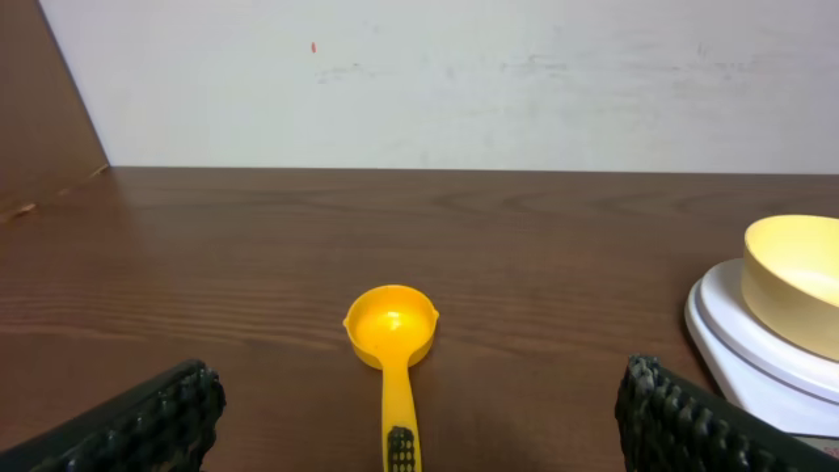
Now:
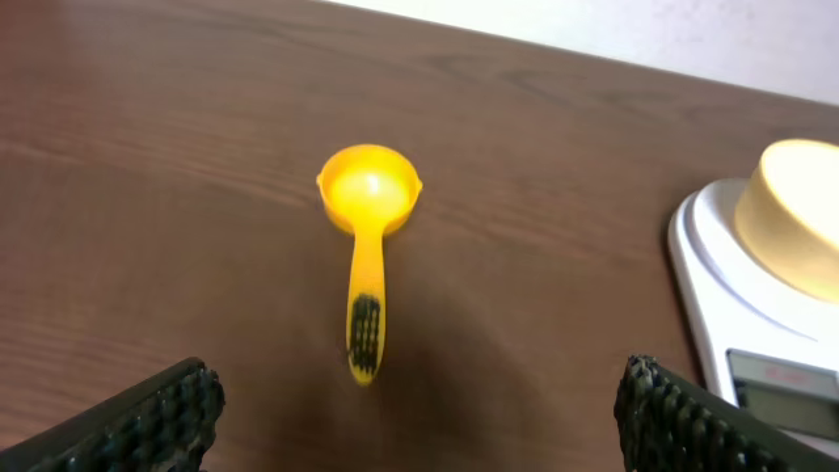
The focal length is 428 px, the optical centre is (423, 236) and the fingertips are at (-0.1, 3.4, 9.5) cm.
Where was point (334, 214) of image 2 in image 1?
[362, 352]
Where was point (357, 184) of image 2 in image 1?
[380, 322]
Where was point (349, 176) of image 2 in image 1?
[372, 316]
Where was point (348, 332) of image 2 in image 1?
[385, 466]
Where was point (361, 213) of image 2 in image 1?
[386, 348]
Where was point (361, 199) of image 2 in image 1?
[384, 335]
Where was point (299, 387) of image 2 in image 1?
out of view
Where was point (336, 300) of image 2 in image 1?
[370, 435]
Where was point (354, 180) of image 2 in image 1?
[377, 319]
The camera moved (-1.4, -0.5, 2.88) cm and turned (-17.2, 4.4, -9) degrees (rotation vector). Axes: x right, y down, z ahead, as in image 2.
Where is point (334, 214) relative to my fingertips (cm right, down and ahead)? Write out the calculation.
Same point in image 1: (362, 352)
Lens distortion: small
Corrected for the turn = (362, 352) rotated by (17.2, -4.4, 9) degrees = (323, 209)
Parallax in x = 323 - 334 = -11 px
Pixels from centre = 323 - 423 = -100 px
Depth = (focal length * move right - pixels from centre * move ahead) / parallax = (428 * (-1.4) - (-100) * 2.88) / (-11) = (-599.2 - (-288)) / (-11) = -311.2 / (-11) = 28.3 cm
Right of the camera = (x - centre x) * depth / focal length = (334 - 423) * 28.3 / 428 = -5.9 cm
Down from the camera = (y - centre y) * depth / focal length = (214 - 236) * 28.3 / 428 = -1.5 cm
Offset = (right, down, depth) - fingertips = (-5.9, -1.5, 28.3) - (-0.1, 3.4, 9.5) = (-5.8, -4.9, 18.8) cm
Between the fingers? no
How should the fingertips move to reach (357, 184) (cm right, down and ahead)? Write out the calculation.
Same point in image 1: (380, 322)
Lens distortion: small
Corrected for the turn = (380, 322) rotated by (17.2, -4.4, 9) degrees = (344, 183)
Parallax in x = 344 - 357 = -13 px
Pixels from centre = 344 - 423 = -79 px
Depth = (focal length * move right - pixels from centre * move ahead) / parallax = (428 * (-1.4) - (-79) * 2.88) / (-13) = (-599.2 - (-227.52)) / (-13) = -371.68 / (-13) = 28.6 cm
Right of the camera = (x - centre x) * depth / focal length = (357 - 423) * 28.6 / 428 = -4.4 cm
Down from the camera = (y - centre y) * depth / focal length = (184 - 236) * 28.6 / 428 = -3.5 cm
Offset = (right, down, depth) - fingertips = (-4.4, -3.5, 28.6) - (-0.1, 3.4, 9.5) = (-4.3, -6.9, 19.1) cm
Between the fingers? no
